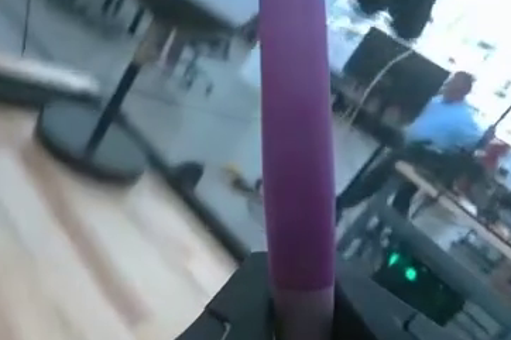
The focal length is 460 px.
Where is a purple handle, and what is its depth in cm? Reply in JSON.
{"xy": [297, 119], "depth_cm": 7.2}
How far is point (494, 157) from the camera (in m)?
3.306
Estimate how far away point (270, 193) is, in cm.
7.7
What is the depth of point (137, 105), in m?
3.420
